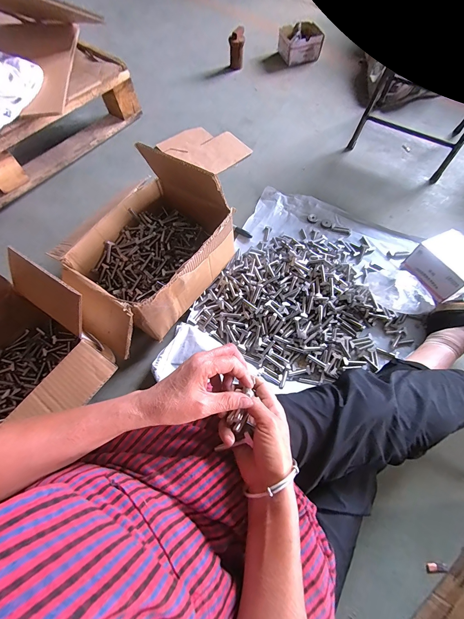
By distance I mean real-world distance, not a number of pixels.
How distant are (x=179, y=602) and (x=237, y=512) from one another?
0.132m

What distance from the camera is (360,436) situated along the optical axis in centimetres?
36.7

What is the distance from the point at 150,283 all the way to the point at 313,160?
746 mm

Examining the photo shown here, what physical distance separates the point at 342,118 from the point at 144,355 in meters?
1.199

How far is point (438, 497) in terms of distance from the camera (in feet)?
1.846

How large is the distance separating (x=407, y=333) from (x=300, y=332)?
0.284m

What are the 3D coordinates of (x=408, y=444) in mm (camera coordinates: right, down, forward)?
(263, 200, 404)

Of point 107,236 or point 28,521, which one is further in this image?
point 107,236

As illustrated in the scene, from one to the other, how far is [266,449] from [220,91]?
4.689ft

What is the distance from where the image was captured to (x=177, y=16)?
4.919 feet

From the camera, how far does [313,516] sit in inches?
13.54

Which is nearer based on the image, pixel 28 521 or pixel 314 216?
pixel 28 521

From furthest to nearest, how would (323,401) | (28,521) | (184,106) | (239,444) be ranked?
(184,106), (323,401), (239,444), (28,521)

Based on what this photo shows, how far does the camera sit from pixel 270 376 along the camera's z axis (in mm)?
648

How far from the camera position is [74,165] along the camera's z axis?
0.990 m

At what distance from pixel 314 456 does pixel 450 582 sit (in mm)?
418

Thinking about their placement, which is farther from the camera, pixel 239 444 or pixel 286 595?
pixel 239 444

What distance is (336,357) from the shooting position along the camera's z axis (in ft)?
2.163

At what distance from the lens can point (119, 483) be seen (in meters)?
0.274

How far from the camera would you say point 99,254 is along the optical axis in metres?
0.696

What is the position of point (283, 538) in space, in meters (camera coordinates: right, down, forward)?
(0.049, 0.220, 0.261)

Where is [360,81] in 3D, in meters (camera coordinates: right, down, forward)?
(0.565, -1.004, 1.197)

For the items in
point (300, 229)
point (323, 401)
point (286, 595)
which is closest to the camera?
point (286, 595)
